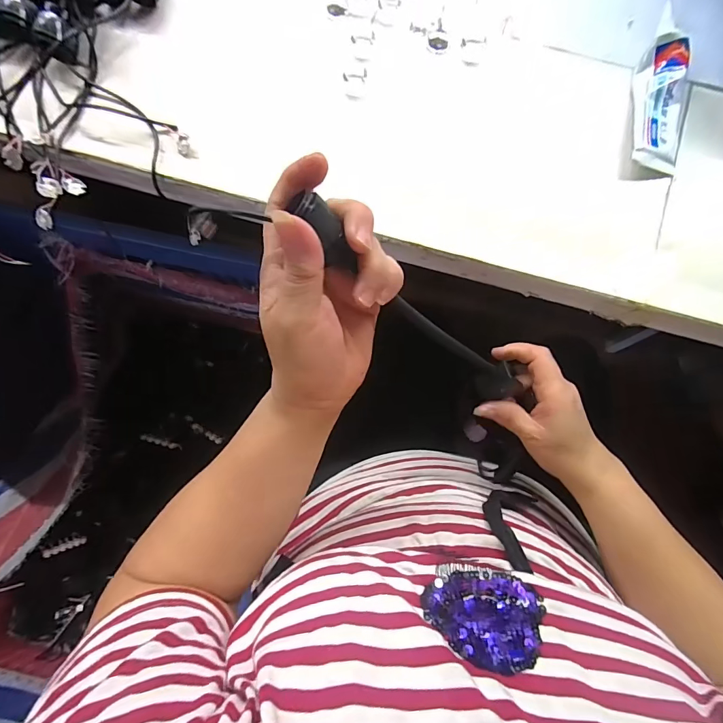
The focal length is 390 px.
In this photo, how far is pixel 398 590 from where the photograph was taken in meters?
0.215

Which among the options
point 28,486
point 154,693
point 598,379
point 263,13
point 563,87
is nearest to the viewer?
point 154,693

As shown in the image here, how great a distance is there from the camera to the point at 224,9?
37.9 centimetres

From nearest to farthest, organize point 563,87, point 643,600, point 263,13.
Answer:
point 643,600 → point 563,87 → point 263,13

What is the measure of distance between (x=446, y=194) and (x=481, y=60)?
0.105m

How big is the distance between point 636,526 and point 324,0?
0.518 meters

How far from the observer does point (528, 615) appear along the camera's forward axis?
20.6cm

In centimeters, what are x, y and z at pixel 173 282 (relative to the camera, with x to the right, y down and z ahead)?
(-30.9, -12.8, 68.5)

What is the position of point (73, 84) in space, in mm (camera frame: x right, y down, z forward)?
(-244, -236, 372)

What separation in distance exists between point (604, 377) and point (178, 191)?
1050 mm

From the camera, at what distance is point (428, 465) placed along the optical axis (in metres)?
0.392

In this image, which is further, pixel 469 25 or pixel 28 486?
pixel 28 486

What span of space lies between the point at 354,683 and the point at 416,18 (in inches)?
18.94

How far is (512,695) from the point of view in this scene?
6.87 inches

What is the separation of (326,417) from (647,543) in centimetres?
27.5

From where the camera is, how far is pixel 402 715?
0.517ft

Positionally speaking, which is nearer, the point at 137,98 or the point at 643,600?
the point at 643,600

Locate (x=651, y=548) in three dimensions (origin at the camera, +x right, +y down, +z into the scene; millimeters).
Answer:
(231, 149, 281)

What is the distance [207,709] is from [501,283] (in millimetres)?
318

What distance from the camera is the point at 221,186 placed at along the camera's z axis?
0.339 meters

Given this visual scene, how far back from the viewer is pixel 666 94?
0.987 feet

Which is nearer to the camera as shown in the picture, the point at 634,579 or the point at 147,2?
the point at 634,579

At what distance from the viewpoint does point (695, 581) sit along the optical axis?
26.8cm
